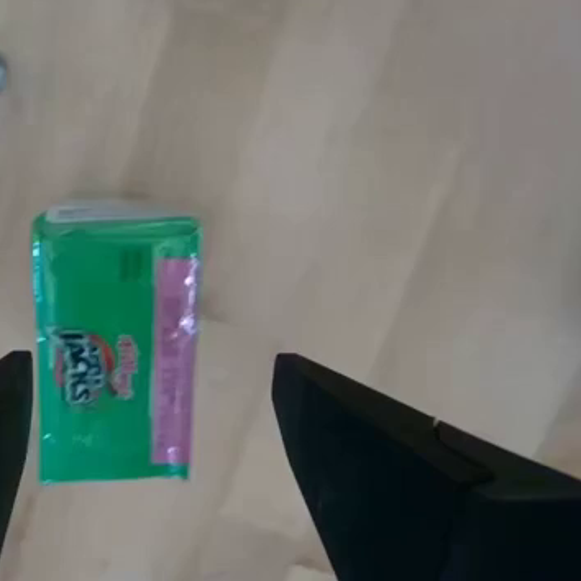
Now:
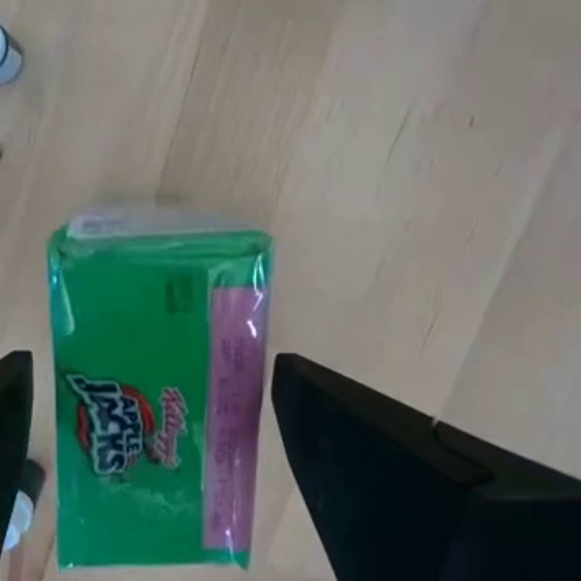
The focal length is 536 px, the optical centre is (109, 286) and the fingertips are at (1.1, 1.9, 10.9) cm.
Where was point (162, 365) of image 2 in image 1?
[118, 318]
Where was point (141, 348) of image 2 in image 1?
[103, 305]
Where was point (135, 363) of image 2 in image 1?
[98, 317]
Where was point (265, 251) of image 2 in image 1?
[196, 231]
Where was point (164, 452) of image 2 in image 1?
[120, 386]
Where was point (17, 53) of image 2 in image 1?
[1, 69]
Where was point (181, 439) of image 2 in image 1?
[133, 375]
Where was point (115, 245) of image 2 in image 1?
[83, 227]
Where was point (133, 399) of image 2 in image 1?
[97, 345]
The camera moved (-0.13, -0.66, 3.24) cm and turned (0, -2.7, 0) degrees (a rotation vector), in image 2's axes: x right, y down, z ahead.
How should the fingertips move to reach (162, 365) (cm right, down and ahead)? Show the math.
Match in image 1: (118, 318)
Lens distortion: small
Without the rotation = (118, 318) rotated by (0, 2.7, 0) degrees = (143, 318)
Disparity in y = 318 - 365 = -47 px
Pixels from centre = 318 - 286 = 32 px
Depth = (focal length * move down - pixels from centre * move ahead) / disparity = (536 * (-0.66) - 32 * 3.24) / (-47) = (-353.76 - 103.68) / (-47) = -457.44 / (-47) = 9.7 cm
Right of the camera = (x - centre x) * depth / focal length = (162 - 109) * 9.7 / 536 = 1.0 cm
Down from the camera = (y - centre y) * depth / focal length = (365 - 286) * 9.7 / 536 = 1.4 cm
Offset = (right, down, depth) - fingertips = (1.0, 1.4, 9.7) - (1.1, 1.9, 10.9) = (-0.1, -0.5, -1.2) cm
Would closing now pinch that exact spot? yes
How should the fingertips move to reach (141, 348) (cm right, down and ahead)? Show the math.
Match in image 1: (103, 305)
Lens distortion: small
Without the rotation = (103, 305) rotated by (0, 2.7, 0) degrees = (128, 305)
Disparity in y = 305 - 348 = -43 px
Pixels from centre = 305 - 286 = 19 px
Depth = (focal length * move down - pixels from centre * move ahead) / disparity = (536 * (-0.66) - 19 * 3.24) / (-43) = (-353.76 - 61.56) / (-43) = -415.32 / (-43) = 9.7 cm
Right of the camera = (x - centre x) * depth / focal length = (141 - 109) * 9.7 / 536 = 0.6 cm
Down from the camera = (y - centre y) * depth / focal length = (348 - 286) * 9.7 / 536 = 1.1 cm
Offset = (right, down, depth) - fingertips = (0.6, 1.1, 9.7) - (1.1, 1.9, 10.9) = (-0.5, -0.8, -1.2) cm
Would closing now pinch that exact spot? maybe
